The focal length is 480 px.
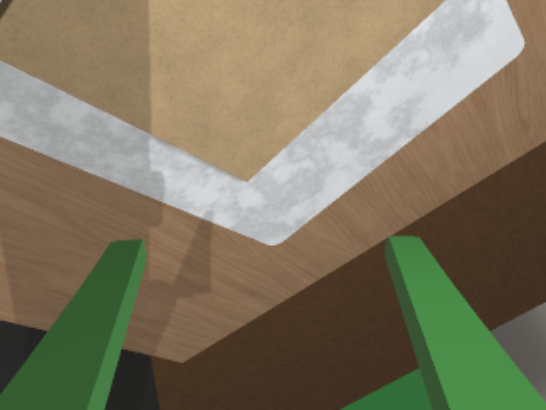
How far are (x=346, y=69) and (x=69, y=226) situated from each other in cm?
30.1

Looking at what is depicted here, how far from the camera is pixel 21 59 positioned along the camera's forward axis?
304 millimetres

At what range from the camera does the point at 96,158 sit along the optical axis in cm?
41.3

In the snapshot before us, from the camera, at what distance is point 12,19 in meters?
0.284

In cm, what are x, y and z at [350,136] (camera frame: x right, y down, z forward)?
(8.0, -7.1, 49.6)

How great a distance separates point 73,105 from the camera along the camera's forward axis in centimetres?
36.7

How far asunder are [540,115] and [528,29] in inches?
5.94

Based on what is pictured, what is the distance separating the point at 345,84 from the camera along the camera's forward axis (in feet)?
1.336

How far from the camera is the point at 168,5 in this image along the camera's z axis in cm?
30.8

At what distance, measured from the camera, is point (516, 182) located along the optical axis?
2380 millimetres

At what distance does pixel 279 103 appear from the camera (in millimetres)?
400

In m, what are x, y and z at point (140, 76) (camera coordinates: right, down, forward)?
(-0.095, -0.092, 0.340)

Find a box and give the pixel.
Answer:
[225, 2]
